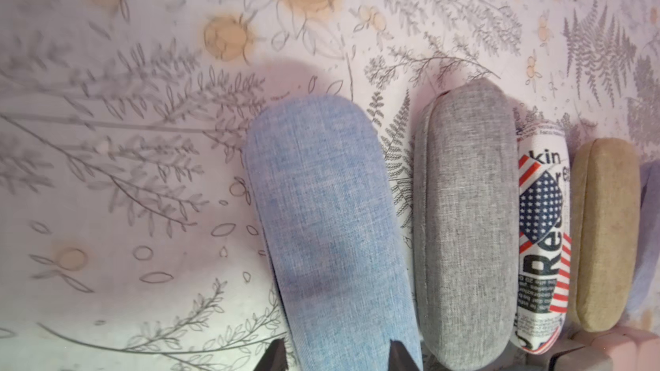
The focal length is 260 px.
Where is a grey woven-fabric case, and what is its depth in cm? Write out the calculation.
Pixel: (465, 140)
Opposite edges: (414, 225), (518, 225)
Apparent size = 518 - 414 = 104 px
Physical size ≈ 6.0 cm
Depth = focal length * physical size / apparent size = 260 * 6.0 / 104 = 15.0 cm
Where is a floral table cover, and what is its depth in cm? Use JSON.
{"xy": [137, 54], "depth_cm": 10.9}
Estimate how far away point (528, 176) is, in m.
0.177
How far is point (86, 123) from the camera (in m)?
0.103
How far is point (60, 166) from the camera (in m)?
0.100
